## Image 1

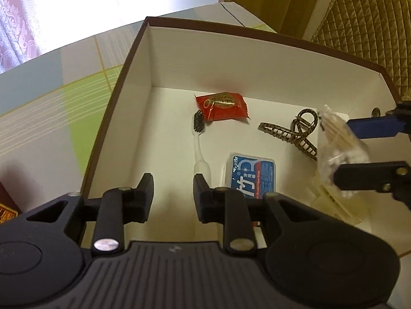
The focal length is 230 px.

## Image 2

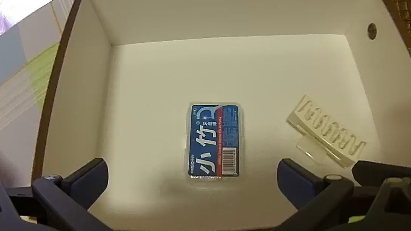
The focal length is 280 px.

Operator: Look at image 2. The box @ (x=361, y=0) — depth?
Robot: 28.8 centimeters
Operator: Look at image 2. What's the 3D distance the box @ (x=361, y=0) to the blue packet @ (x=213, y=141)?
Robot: 24.8 centimeters
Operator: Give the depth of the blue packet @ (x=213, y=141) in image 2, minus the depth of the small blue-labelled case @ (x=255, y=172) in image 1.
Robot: 4.1 centimeters
